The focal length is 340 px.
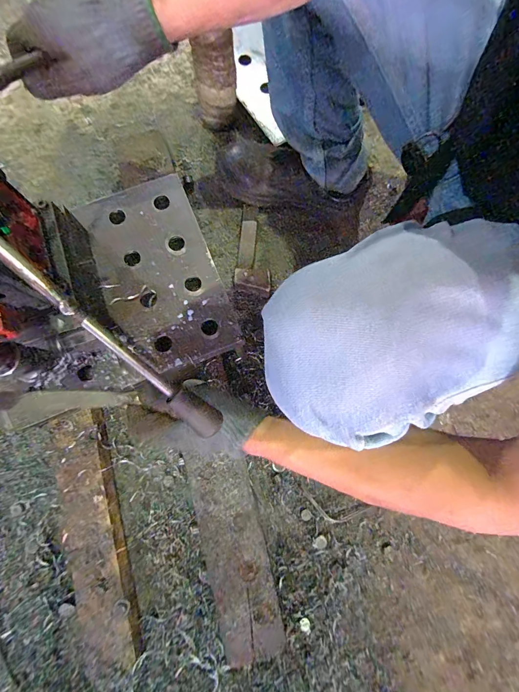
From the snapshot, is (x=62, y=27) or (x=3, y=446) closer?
(x=62, y=27)

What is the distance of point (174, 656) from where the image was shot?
1.670 feet

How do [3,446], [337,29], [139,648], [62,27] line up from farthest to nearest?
[3,446]
[139,648]
[337,29]
[62,27]

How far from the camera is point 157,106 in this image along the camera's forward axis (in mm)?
695

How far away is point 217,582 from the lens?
511 mm

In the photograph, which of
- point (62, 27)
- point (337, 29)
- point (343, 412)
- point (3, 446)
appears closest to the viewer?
point (343, 412)

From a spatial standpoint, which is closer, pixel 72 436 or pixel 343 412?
pixel 343 412

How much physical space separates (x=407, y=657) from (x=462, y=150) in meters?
0.736

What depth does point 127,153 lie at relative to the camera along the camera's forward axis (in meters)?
0.672

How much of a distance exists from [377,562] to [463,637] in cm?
21.3

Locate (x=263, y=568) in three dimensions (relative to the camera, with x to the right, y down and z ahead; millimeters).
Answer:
(6, 350, 530)

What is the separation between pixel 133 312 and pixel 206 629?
0.502 meters

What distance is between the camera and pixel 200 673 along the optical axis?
0.503 metres

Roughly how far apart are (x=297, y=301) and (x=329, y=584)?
0.560 m

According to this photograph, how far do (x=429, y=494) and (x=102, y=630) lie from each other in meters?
0.524

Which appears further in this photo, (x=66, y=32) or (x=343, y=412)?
(x=66, y=32)

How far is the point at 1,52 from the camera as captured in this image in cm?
71.7

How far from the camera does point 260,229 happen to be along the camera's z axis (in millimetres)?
639

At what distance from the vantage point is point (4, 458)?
565 mm

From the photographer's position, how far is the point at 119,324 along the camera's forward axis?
51.4 centimetres

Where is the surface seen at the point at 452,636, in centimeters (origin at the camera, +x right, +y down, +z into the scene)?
(33.4, 50.4, 58.4)

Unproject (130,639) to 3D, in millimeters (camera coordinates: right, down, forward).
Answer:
(-189, 431, 494)

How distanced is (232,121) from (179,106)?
0.441ft
